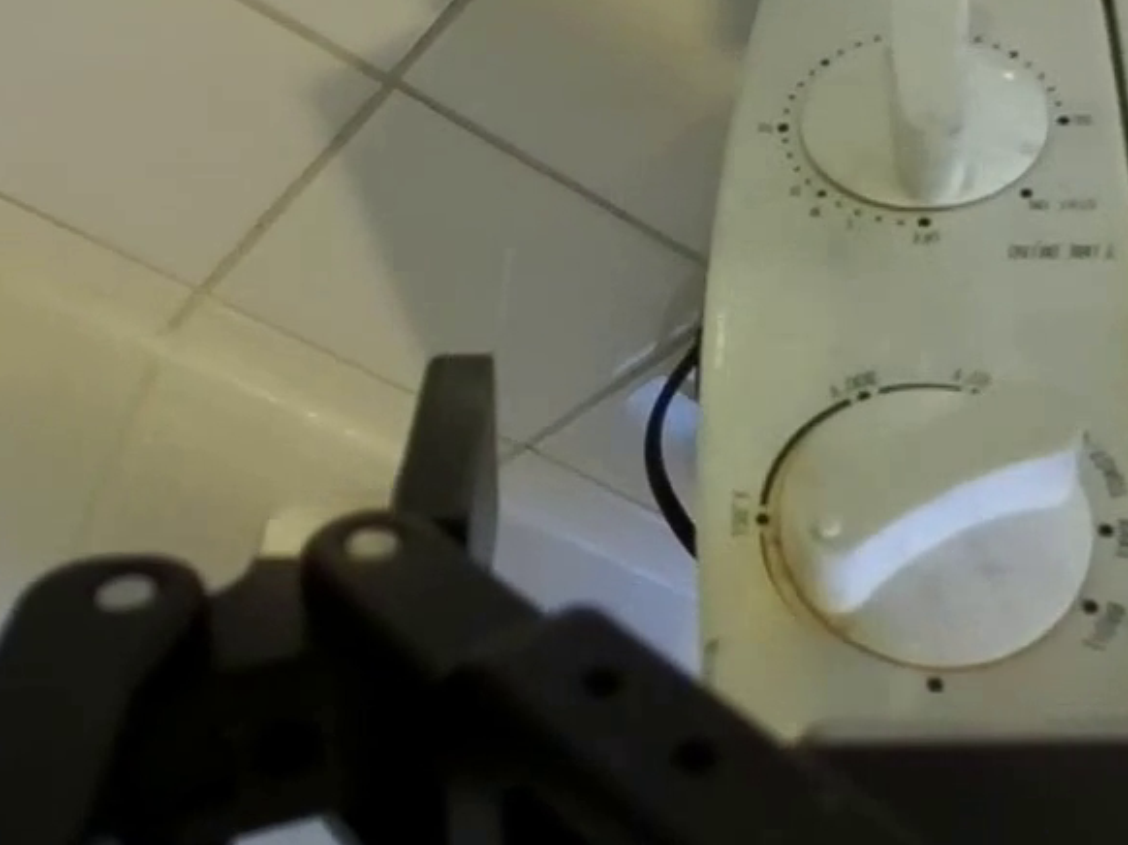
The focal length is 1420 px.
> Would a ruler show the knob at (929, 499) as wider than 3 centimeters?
Yes
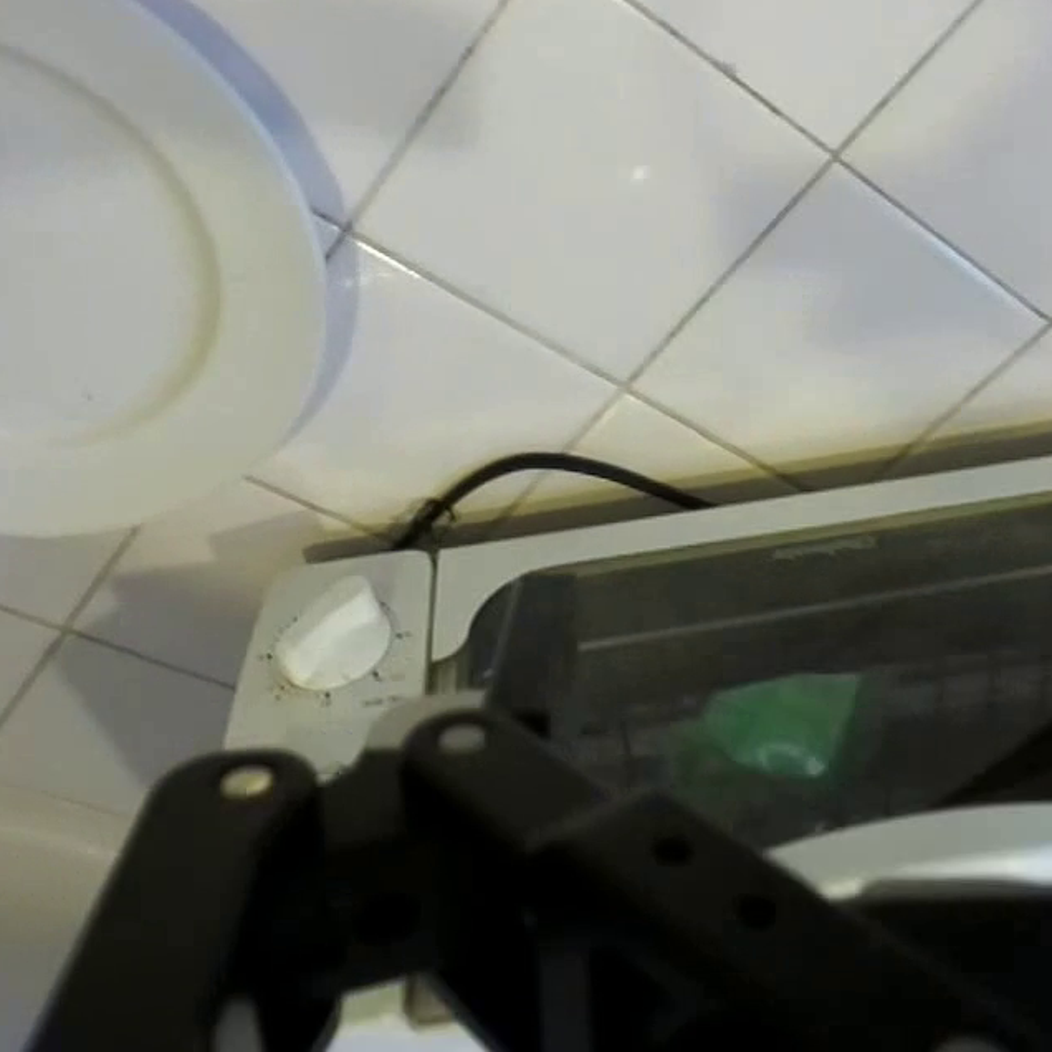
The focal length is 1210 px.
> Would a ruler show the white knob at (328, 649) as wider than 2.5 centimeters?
Yes
